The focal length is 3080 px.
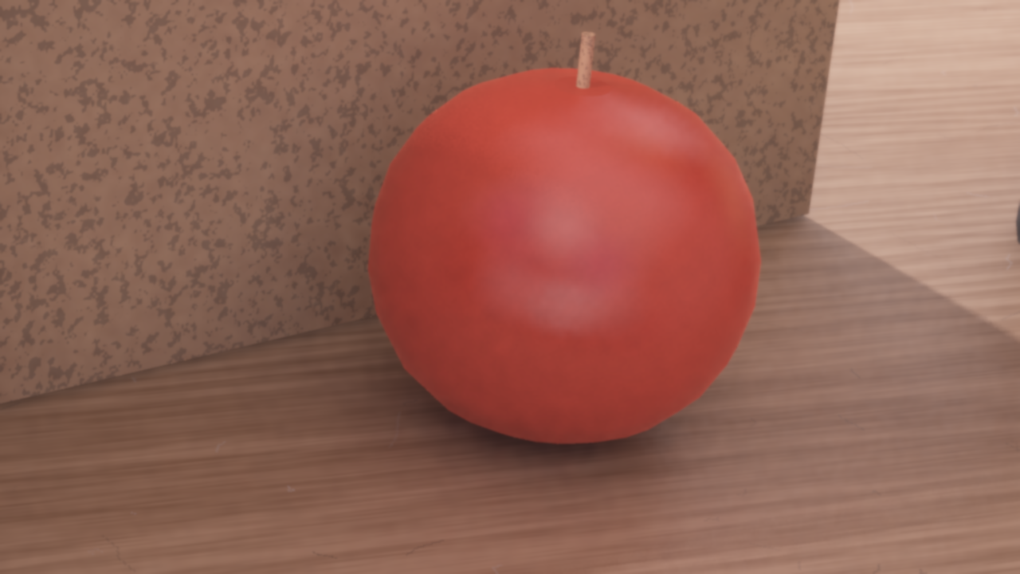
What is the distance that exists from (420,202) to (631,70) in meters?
0.106

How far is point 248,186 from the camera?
0.595 metres

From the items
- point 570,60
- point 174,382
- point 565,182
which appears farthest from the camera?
point 570,60

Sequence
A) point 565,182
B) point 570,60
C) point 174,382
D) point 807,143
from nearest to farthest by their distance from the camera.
point 565,182
point 174,382
point 570,60
point 807,143

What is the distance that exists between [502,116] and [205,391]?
8.3cm

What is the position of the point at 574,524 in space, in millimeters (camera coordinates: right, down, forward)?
(12, 43, 555)

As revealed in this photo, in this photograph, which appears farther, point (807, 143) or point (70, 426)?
point (807, 143)

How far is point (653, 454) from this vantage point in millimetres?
584

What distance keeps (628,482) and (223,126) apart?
0.336ft

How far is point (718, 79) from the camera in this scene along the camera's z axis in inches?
26.33

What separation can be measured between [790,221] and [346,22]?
147 mm

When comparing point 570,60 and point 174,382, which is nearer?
point 174,382

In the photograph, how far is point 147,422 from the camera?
57.7 cm

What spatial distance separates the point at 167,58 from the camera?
1.875ft

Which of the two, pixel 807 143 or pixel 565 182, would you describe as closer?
pixel 565 182

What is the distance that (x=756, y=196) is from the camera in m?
0.691

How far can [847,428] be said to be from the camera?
60.3 cm

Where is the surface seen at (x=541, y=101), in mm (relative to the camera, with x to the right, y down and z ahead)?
(6, -34, 562)

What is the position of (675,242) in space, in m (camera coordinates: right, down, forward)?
(0.030, -0.008, 0.550)

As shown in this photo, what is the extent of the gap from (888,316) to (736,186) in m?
0.100

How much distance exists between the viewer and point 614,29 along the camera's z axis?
0.643 m

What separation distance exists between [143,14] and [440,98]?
0.253ft

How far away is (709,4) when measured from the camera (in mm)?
658
